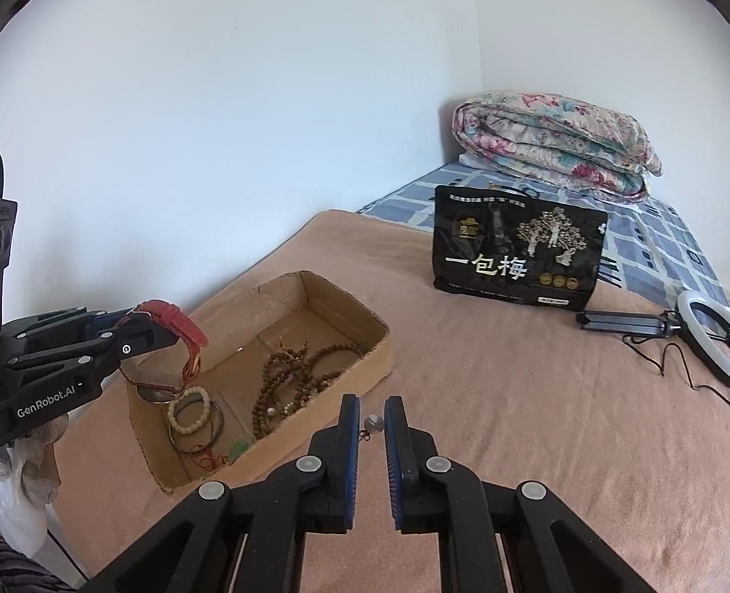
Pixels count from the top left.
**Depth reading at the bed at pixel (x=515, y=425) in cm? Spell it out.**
twenty-six centimetres

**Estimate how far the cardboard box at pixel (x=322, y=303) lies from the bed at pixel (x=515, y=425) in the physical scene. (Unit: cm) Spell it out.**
twenty-six centimetres

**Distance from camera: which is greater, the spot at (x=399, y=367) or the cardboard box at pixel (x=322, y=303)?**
the cardboard box at pixel (x=322, y=303)

